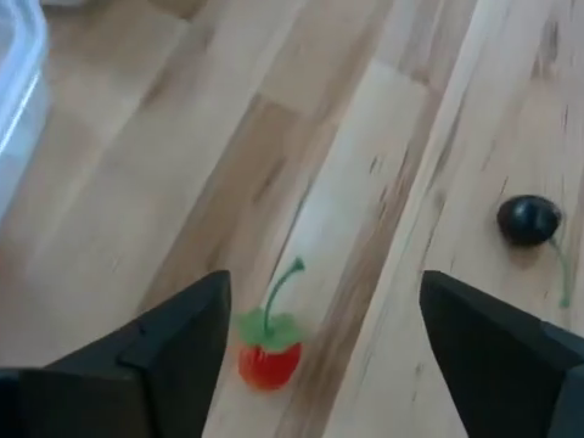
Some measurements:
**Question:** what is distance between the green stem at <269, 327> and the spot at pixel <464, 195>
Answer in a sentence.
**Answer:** Measured in 3D, the distance from the green stem at <269, 327> to the spot at pixel <464, 195> is 0.117 m.

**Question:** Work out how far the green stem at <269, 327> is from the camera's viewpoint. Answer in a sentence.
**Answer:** From where the picture was taken, the green stem at <269, 327> is about 0.163 m away.

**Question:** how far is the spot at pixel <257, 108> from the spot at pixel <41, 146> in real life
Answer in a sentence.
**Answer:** The spot at pixel <41, 146> and the spot at pixel <257, 108> sit about 0.095 m from each other.

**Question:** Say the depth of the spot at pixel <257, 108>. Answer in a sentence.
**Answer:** The distance from the camera to the spot at pixel <257, 108> comes out to 0.190 m.

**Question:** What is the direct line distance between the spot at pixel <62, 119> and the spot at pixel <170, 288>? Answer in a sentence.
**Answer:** Measured point to point, the spot at pixel <62, 119> and the spot at pixel <170, 288> are 0.088 m apart.

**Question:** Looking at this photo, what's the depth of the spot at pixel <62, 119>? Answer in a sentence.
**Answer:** In this image, the depth of the spot at pixel <62, 119> is roughly 0.172 m.

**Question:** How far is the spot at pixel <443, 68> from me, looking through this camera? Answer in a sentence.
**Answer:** The camera sees the spot at pixel <443, 68> at a depth of 0.216 m.

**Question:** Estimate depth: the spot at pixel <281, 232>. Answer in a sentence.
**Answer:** The z-distance from the camera to the spot at pixel <281, 232> is 0.176 m.

